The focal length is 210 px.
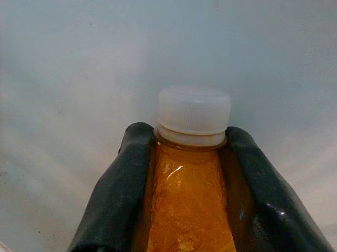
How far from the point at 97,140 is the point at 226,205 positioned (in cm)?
7.0

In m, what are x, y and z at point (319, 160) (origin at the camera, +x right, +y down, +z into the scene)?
(0.076, 0.018, 0.102)

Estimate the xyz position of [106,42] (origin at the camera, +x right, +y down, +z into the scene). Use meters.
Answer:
(-0.026, -0.036, 0.093)

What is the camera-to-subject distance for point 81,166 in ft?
0.386

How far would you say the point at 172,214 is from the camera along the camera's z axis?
7.8 centimetres

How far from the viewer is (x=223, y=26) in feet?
0.279

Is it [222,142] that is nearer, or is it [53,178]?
[222,142]

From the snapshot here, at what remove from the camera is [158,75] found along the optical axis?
0.310ft

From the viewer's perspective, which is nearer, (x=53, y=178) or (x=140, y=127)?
(x=140, y=127)

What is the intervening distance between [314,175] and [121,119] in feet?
0.333

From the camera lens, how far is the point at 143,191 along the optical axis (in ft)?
0.197

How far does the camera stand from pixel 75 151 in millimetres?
115

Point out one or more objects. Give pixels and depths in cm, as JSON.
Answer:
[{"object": "orange bottle", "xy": [190, 194], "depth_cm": 7.9}]

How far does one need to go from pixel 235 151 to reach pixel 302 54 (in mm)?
52

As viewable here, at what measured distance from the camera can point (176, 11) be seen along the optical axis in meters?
0.085

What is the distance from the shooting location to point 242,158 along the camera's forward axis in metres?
0.070

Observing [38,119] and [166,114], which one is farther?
[38,119]
